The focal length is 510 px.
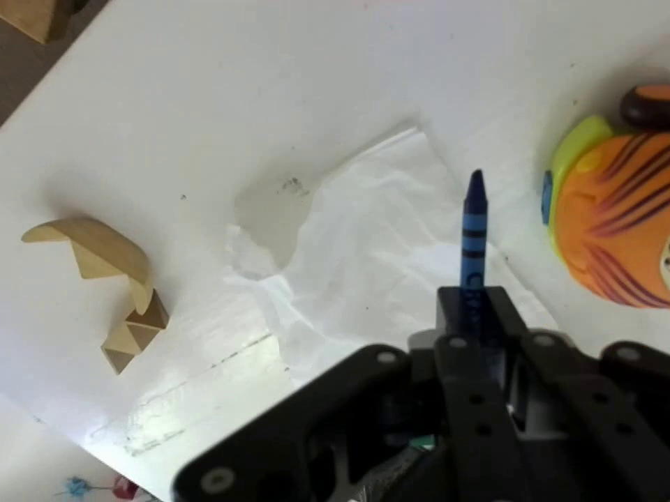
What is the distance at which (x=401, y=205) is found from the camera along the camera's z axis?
0.250 m

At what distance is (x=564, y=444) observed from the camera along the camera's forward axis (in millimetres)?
91

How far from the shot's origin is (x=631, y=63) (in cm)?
20.3

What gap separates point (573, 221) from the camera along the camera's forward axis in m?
0.202

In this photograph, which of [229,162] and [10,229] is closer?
[229,162]

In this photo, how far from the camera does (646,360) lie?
11.1 centimetres

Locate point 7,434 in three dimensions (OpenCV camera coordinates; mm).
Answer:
(-531, 300, 888)

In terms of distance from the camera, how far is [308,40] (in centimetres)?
22.6

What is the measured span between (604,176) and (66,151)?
262mm

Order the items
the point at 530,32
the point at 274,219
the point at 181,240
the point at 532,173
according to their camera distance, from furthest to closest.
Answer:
the point at 181,240 > the point at 274,219 > the point at 532,173 > the point at 530,32

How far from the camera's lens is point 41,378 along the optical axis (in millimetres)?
406

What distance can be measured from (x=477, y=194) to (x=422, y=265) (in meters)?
0.111

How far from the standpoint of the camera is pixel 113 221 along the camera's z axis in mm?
305

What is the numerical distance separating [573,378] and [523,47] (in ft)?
0.519

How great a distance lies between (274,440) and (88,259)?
24.0 centimetres

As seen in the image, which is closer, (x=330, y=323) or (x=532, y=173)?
(x=532, y=173)

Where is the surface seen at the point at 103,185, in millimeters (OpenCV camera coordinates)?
(-125, -35, 292)

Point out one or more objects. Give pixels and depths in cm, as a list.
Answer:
- crayon [475, 238]: 15.6 cm
